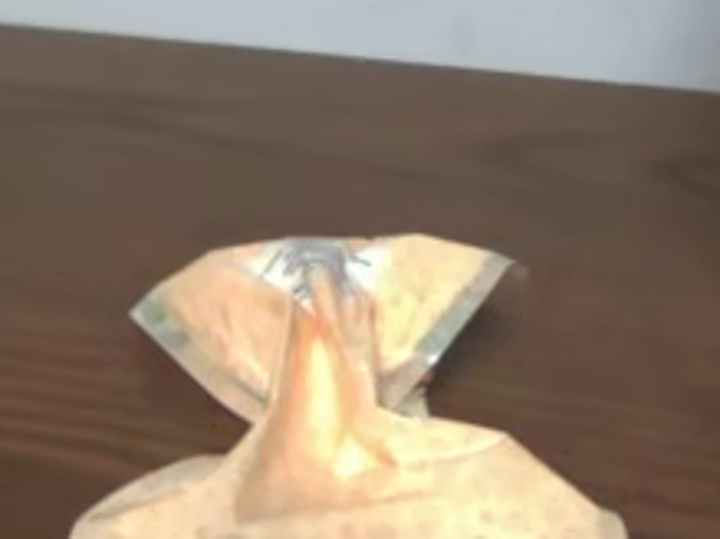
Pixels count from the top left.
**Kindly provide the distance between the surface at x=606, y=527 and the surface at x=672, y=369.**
About 121 mm

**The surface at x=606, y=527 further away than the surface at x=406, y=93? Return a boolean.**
False

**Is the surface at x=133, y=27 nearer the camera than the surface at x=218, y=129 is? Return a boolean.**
False

